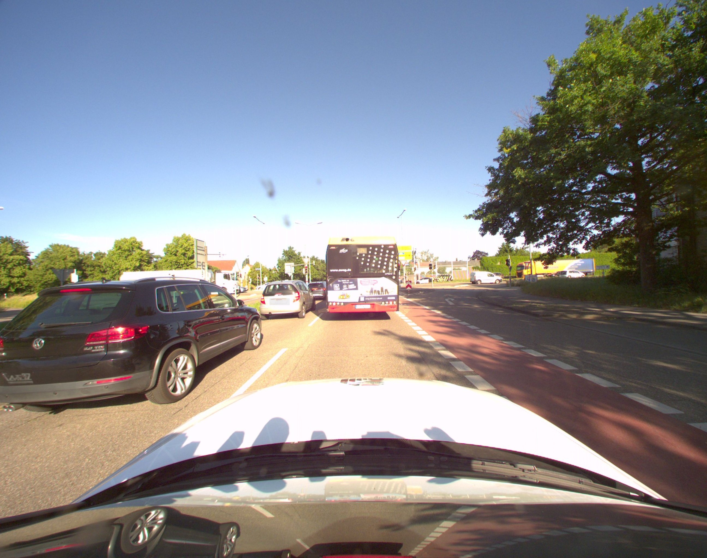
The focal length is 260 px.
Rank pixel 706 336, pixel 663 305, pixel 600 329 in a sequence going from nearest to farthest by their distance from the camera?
pixel 706 336, pixel 600 329, pixel 663 305

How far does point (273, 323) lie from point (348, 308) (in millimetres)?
2916

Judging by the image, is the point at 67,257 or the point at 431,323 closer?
the point at 431,323

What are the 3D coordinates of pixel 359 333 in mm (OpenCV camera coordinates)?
(50, 1887, 9037)

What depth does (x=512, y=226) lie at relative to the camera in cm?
1415

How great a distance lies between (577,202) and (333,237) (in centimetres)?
1068

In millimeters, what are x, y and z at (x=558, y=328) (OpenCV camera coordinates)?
(5878, 1487, 7777)

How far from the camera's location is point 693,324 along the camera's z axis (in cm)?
699

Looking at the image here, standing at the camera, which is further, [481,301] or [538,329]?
[481,301]

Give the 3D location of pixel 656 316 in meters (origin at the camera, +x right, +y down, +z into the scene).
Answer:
(9.29, 1.19, 8.26)

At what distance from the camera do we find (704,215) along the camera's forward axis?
15437mm

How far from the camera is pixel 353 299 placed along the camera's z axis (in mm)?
9181

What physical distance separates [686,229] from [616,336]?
14.5 m

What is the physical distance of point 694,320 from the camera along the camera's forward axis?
293 inches

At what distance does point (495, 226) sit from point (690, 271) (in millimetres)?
7964

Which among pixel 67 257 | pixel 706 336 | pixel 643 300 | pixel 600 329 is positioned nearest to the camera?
pixel 706 336

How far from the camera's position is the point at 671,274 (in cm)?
1143

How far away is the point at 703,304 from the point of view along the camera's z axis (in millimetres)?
8445

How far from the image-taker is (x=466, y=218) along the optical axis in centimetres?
1445

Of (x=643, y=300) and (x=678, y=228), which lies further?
(x=678, y=228)

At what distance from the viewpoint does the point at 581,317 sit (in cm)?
913

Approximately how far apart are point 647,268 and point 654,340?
784 cm

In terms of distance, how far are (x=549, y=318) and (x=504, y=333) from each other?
366 cm
